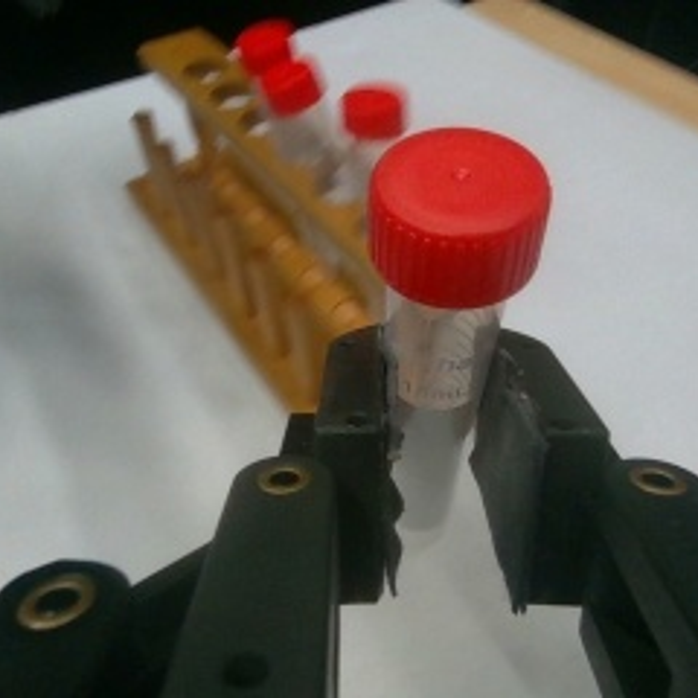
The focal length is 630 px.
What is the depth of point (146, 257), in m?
0.35
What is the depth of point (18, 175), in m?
0.40
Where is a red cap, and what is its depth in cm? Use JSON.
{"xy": [460, 193], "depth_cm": 6.0}
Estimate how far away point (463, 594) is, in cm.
22.6
